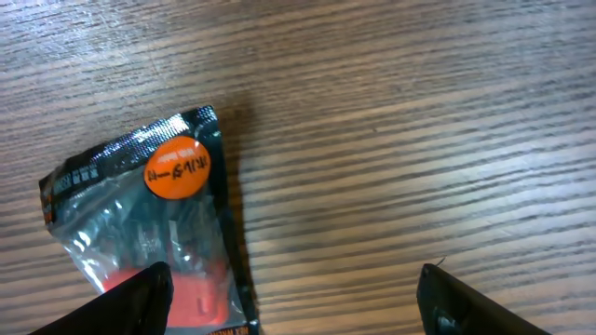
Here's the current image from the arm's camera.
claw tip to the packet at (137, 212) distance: 0.055 metres.
